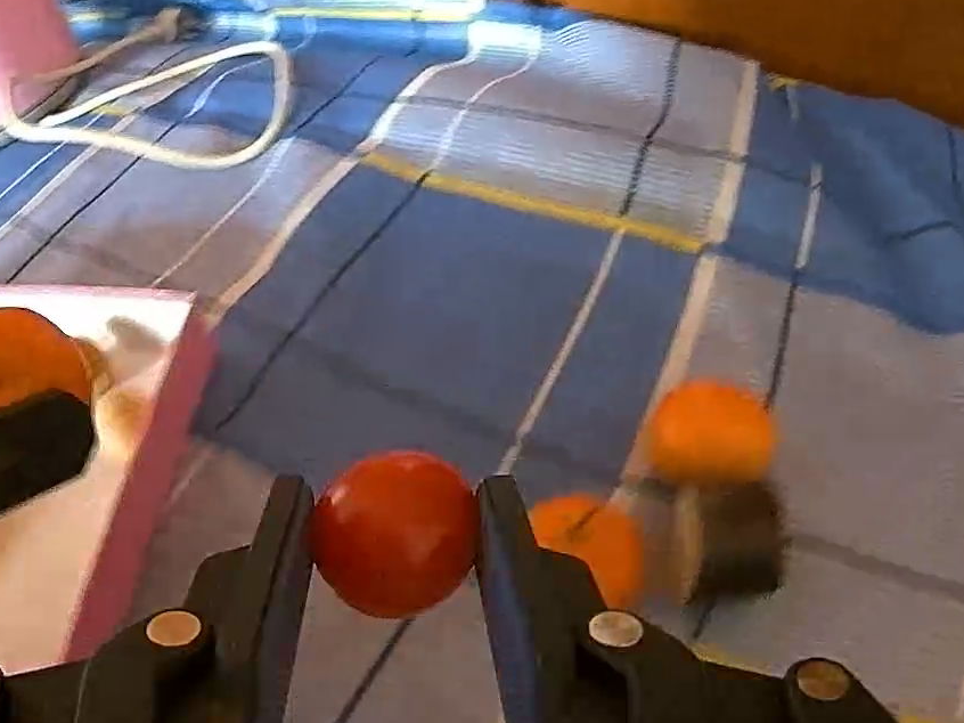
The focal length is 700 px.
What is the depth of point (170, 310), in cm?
24.9
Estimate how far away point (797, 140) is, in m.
0.28
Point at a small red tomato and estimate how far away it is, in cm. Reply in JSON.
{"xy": [397, 522], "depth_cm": 10.2}
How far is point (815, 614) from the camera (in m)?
0.16
